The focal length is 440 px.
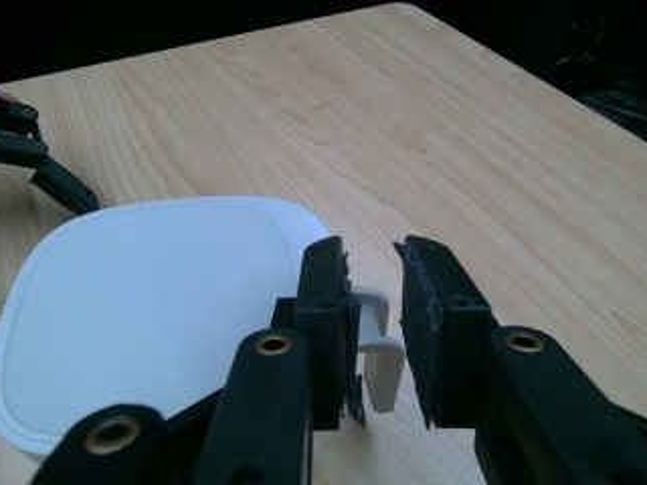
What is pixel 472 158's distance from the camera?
0.341 m

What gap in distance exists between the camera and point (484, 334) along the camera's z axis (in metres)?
0.074

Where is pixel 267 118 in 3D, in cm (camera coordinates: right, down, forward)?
(-4.6, -10.3, 36.5)

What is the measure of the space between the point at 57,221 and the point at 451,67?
37.3 centimetres

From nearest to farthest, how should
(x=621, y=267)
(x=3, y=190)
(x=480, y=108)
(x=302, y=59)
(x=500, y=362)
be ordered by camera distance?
(x=500, y=362), (x=621, y=267), (x=3, y=190), (x=480, y=108), (x=302, y=59)

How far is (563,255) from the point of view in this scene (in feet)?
0.915

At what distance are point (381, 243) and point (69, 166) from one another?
0.747 ft

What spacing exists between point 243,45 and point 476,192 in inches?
11.13

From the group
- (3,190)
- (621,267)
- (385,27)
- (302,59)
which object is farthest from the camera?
(385,27)

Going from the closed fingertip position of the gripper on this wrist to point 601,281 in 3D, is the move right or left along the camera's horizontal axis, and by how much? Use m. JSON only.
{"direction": "right", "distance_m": 0.161}

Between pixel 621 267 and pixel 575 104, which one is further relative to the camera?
pixel 575 104

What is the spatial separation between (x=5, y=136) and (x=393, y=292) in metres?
0.236

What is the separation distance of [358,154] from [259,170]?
7.7 cm

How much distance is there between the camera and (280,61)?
1.400 feet

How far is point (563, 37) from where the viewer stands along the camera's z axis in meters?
1.386

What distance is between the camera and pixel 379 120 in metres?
0.371

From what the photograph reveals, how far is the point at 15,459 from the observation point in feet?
0.642

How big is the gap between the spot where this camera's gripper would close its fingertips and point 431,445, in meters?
0.130

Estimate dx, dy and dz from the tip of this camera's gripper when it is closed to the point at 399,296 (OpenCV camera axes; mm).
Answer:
(32, 23, 143)

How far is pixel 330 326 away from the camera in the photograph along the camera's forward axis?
75mm

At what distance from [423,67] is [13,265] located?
0.380 meters

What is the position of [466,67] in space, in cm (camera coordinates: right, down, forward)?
(14.4, -17.7, 43.8)

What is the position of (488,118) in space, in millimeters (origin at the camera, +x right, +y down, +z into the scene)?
(145, -109, 379)

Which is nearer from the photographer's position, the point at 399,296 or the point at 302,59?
the point at 399,296

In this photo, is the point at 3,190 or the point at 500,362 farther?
the point at 3,190

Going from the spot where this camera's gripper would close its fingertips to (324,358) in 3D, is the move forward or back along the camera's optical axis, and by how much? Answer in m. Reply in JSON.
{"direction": "back", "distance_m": 0.037}

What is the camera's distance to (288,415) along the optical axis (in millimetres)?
56
